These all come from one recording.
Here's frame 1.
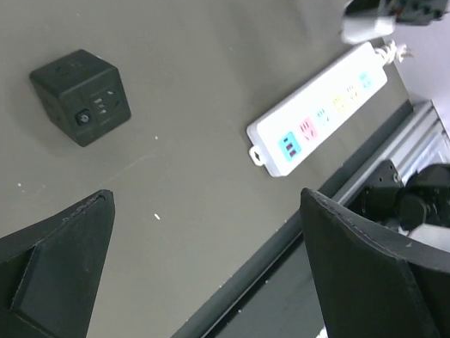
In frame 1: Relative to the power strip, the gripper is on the left.
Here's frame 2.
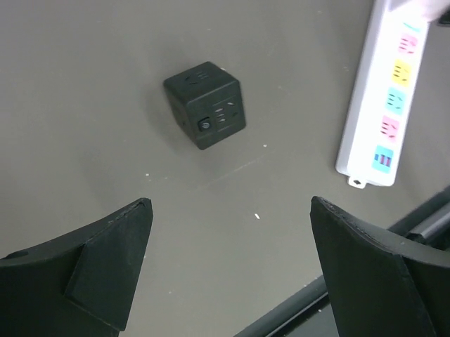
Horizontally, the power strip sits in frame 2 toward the right.
